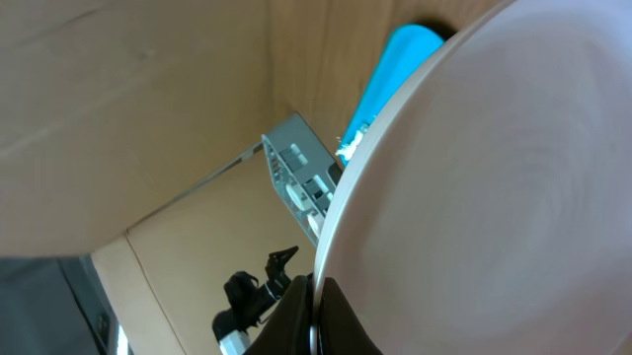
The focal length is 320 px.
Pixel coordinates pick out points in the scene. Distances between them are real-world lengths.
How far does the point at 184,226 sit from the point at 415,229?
3.778 feet

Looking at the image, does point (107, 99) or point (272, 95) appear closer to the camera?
point (107, 99)

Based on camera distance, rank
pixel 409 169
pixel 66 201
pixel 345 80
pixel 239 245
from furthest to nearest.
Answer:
pixel 239 245, pixel 66 201, pixel 345 80, pixel 409 169

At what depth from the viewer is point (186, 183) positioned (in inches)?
40.02

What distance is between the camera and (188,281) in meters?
1.10

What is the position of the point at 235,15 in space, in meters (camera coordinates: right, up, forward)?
(-0.138, 0.286, 0.566)

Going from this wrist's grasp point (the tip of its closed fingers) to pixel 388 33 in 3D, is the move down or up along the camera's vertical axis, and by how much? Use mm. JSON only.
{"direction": "up", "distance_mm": 196}

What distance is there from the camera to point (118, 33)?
454 mm

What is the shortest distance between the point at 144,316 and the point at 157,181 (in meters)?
0.49

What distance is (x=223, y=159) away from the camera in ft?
3.44

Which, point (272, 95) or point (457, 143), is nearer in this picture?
point (457, 143)

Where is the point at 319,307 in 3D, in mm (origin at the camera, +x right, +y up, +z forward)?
(2, -34, 82)

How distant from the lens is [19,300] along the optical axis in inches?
80.77

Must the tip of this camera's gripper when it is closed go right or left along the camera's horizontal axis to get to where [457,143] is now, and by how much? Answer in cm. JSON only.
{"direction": "right", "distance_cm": 5.2}

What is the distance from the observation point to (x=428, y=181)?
118 millimetres

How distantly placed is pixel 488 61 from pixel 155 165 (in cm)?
84.4

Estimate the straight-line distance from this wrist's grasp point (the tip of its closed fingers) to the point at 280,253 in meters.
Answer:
0.72

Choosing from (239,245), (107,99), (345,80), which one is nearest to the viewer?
(345,80)

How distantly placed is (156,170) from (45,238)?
0.968 feet

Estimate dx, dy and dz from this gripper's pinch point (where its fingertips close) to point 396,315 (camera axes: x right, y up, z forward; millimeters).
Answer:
(33, -20, 30)

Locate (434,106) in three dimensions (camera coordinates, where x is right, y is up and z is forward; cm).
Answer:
(4.0, 2.3, 10.6)

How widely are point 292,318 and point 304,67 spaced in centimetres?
59.2

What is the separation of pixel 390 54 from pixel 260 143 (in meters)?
0.83

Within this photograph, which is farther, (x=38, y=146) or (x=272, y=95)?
(x=272, y=95)

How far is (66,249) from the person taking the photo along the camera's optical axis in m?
0.88

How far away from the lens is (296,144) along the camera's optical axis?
776mm

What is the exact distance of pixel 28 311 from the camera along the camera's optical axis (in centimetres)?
204.2
